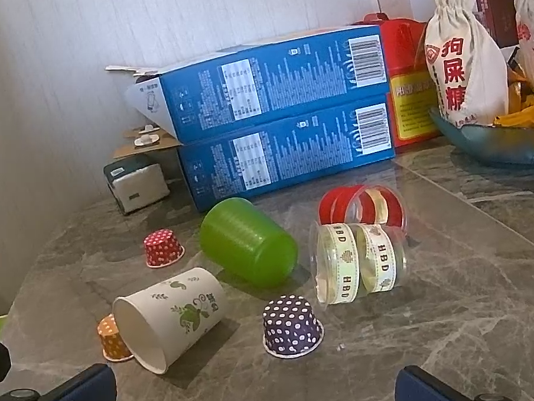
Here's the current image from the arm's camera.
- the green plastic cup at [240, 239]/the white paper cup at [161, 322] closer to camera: the white paper cup
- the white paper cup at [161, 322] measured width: 60 mm
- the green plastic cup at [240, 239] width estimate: 64 mm
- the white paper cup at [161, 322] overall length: 96 mm
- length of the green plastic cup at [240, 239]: 102 mm
